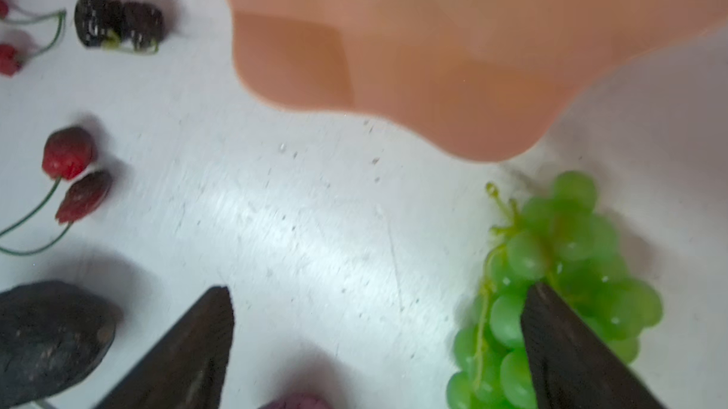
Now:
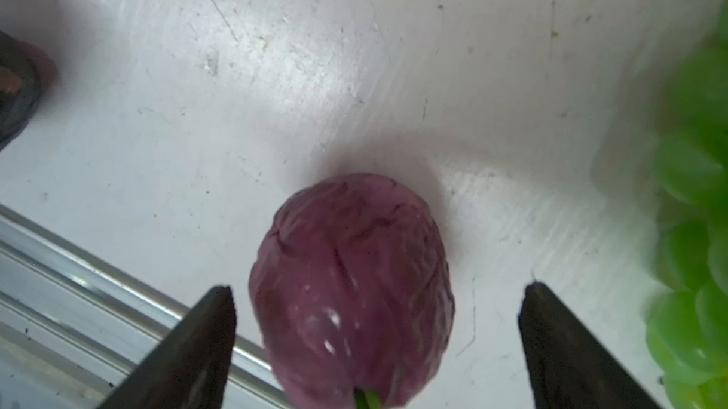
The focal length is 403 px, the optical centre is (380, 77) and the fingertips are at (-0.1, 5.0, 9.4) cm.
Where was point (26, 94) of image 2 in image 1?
[110, 338]
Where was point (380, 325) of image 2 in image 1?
out of view
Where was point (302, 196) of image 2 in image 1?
out of view
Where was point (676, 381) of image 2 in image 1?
out of view
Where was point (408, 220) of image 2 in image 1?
out of view
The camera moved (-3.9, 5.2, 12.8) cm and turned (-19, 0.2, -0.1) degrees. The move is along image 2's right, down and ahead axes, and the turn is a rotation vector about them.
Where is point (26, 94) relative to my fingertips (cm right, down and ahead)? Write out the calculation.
Match in image 1: (110, 338)
Lens distortion: small
Corrected for the turn = (110, 338) rotated by (19, -0.2, 0.1) degrees = (144, 177)
Shift in x = 144 - 26 = 118 px
Pixels from centre = 144 - 380 = -236 px
Depth = (focal length * move right - pixels from centre * move ahead) / shift = (403 * (-3.9) - (-236) * 12.8) / 118 = (-1571.7 - (-3020.8)) / 118 = 1449.1 / 118 = 12.3 cm
Right of the camera = (x - centre x) * depth / focal length = (26 - 380) * 12.3 / 403 = -10.8 cm
Down from the camera = (y - centre y) * depth / focal length = (94 - 77) * 12.3 / 403 = 0.5 cm
Offset = (right, down, depth) - fingertips = (-10.8, 0.5, 12.3) - (-0.1, 5.0, 9.4) = (-10.7, -4.5, 2.9) cm
Is that point where the fingertips would close? no
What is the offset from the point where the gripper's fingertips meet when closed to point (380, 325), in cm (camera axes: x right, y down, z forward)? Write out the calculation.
Match in image 1: out of view, so can't triangulate
Estimated depth ≈ 9.3 cm
Right of the camera ≈ 0.0 cm
Down from the camera ≈ 5.4 cm
Offset = (right, down, depth) - fingertips = (0.0, 5.4, 9.3) - (-0.1, 5.0, 9.4) = (0.1, 0.4, -0.1) cm
Is that point where the fingertips would close? yes
